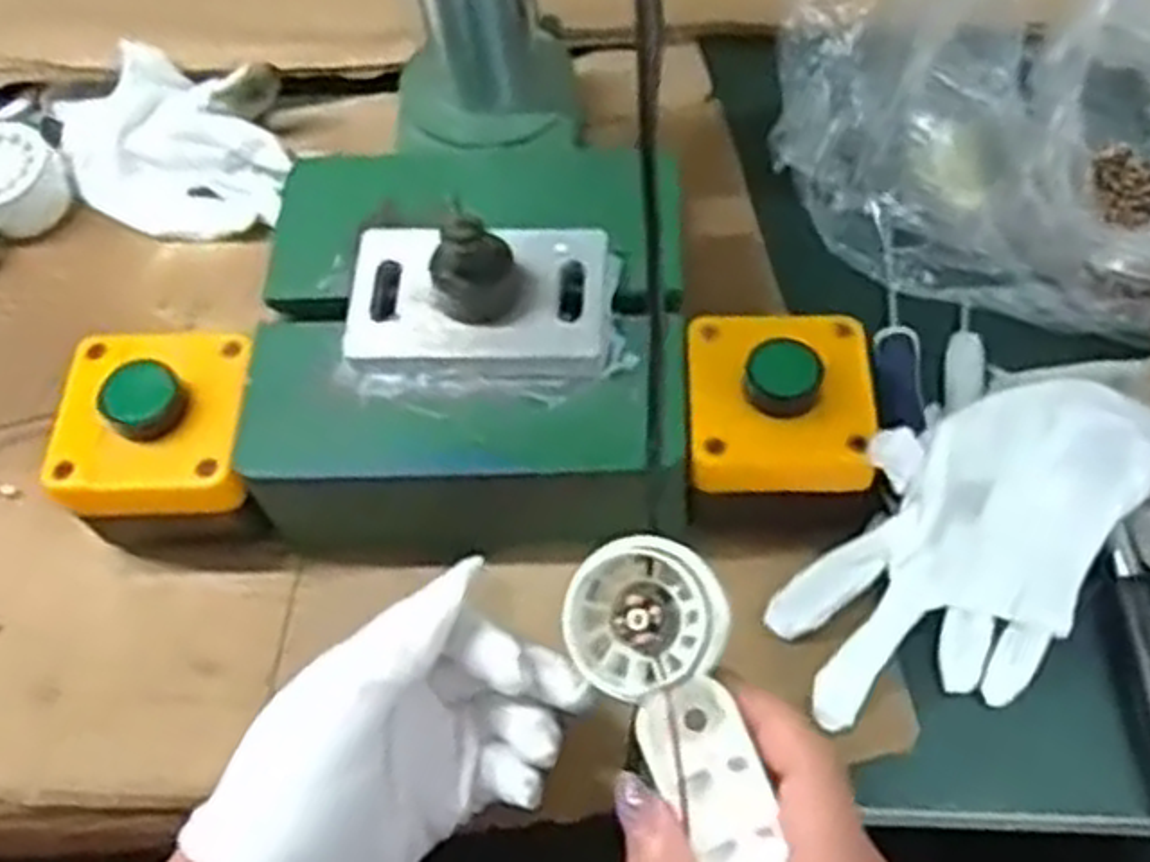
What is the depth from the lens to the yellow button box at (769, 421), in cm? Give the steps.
Edge pixels: (781, 314), (781, 528)
True size across the view ~ 8.2 cm
Apparent size = 528 - 314 = 214 px
Focal length ~ 1160 px
Depth = focal length * true size / apparent size = 1160 * 8.2 / 214 = 44.4 cm
